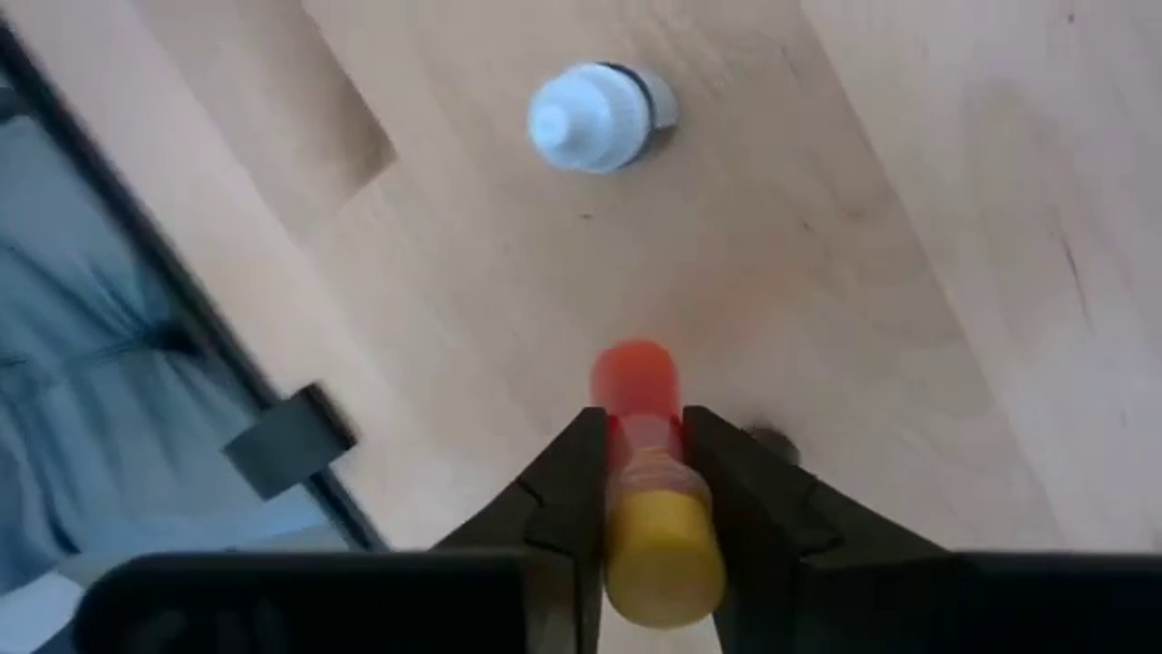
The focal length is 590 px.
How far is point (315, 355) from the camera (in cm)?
18.6
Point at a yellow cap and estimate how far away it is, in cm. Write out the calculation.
Position in the image: (663, 556)
Opposite edges: (607, 559), (721, 559)
Apparent size = 721 - 607 = 114 px
Actual size ≈ 1.5 cm
Depth = focal length * actual size / apparent size = 590 * 1.5 / 114 = 7.8 cm
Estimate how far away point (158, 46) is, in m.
0.161
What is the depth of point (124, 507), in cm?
56.9
